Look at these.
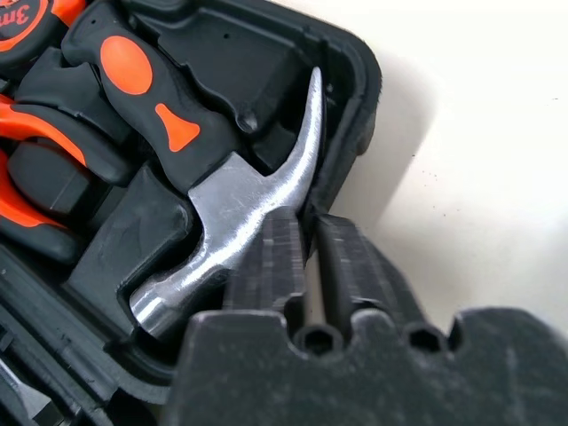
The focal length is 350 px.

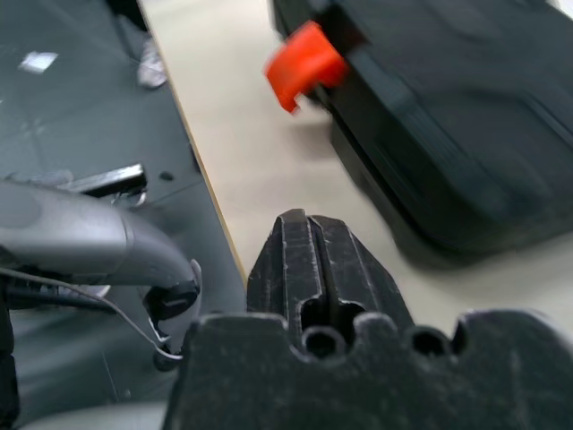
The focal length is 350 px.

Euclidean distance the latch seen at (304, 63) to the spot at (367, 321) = 0.143 metres.
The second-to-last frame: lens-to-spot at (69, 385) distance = 0.090 metres.
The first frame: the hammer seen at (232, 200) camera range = 0.095 metres.
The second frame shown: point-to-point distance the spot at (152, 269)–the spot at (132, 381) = 0.493 metres.
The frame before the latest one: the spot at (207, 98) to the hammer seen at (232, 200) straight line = 0.036 metres.
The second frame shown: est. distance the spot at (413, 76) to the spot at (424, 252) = 0.085 metres.
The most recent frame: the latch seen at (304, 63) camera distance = 0.173 metres.
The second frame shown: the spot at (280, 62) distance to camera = 0.181 metres.
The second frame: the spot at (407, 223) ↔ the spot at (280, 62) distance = 0.104 metres.
